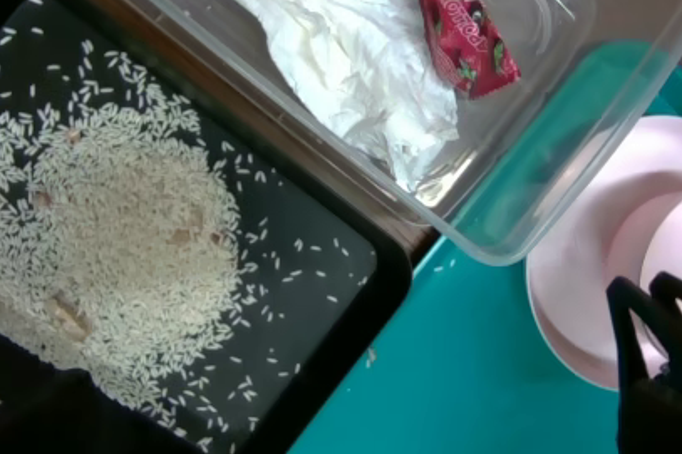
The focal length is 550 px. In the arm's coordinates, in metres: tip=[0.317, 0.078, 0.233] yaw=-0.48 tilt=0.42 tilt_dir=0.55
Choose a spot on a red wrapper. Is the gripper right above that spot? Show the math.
Red wrapper: pixel (478, 69)
Spot straight below the gripper: (272, 224)
Offset right in the picture ≈ 0.104 m
Offset up in the picture ≈ 0.088 m
Picture right, in the arm's axes = (cos(yaw), sin(yaw)) = (cos(-0.48), sin(-0.48)) = (0.887, -0.462)
Picture up, in the arm's axes = (-sin(yaw), cos(yaw)) = (0.462, 0.887)
Move = offset right × picture right + offset up × picture up = 0.104 × (0.887, -0.462) + 0.088 × (0.462, 0.887) = (0.133, 0.030) m
Goal = tip + move = (0.317, 0.078) + (0.133, 0.030) = (0.450, 0.108) m
Length of the move = √(0.133² + 0.030²) = 0.136 m
Lined up (within 0.02 m)? 0.136 ≥ 0.02, so no
